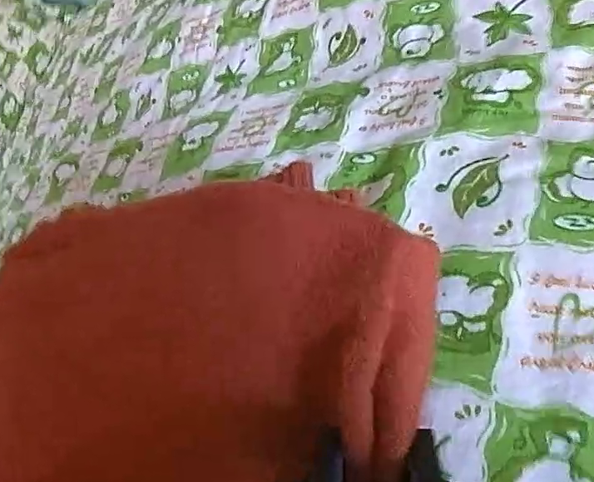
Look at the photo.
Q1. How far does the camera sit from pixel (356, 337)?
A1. 0.117 metres

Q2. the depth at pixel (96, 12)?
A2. 0.489 metres

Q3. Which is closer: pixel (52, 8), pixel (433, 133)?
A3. Pixel (433, 133)

